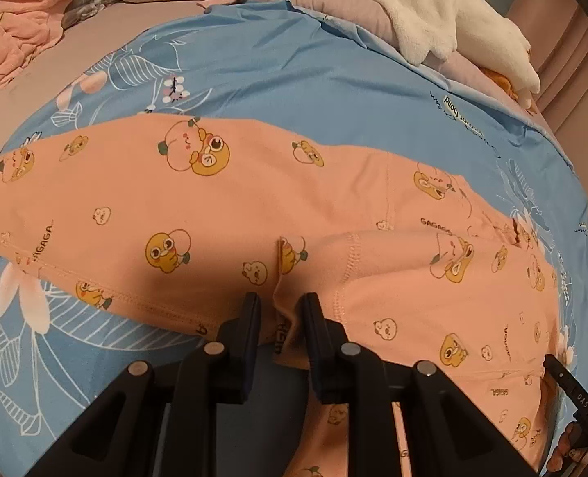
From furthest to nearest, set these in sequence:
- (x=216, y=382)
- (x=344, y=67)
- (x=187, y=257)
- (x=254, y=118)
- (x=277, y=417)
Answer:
(x=344, y=67), (x=254, y=118), (x=187, y=257), (x=277, y=417), (x=216, y=382)

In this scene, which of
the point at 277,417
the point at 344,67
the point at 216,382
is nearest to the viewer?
the point at 216,382

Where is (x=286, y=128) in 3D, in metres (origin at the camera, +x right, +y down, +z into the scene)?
(-0.005, -0.083, 0.177)

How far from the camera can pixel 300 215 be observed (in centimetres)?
14.3

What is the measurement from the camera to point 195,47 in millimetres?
202

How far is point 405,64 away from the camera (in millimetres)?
330

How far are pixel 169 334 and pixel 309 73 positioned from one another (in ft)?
0.81

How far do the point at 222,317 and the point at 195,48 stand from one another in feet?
0.89

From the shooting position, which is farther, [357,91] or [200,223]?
[357,91]

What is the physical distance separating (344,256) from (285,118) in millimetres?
120

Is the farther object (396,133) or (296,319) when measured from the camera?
(396,133)

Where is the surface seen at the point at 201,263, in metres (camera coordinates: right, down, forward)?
(-0.047, 0.013, 0.120)

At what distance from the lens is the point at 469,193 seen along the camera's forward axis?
0.21 meters

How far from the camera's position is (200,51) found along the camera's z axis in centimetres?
20.1

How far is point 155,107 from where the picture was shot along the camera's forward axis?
0.16m

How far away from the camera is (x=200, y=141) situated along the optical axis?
147mm

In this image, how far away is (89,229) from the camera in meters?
0.11

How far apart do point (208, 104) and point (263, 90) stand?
5.0cm

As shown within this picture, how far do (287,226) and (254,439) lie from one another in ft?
0.38

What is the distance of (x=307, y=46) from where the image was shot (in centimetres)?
25.5

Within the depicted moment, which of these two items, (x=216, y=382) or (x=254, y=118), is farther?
(x=254, y=118)

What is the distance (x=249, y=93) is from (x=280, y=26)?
20.5cm

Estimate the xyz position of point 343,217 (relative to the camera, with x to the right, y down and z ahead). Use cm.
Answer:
(3.0, -1.2, 15.0)
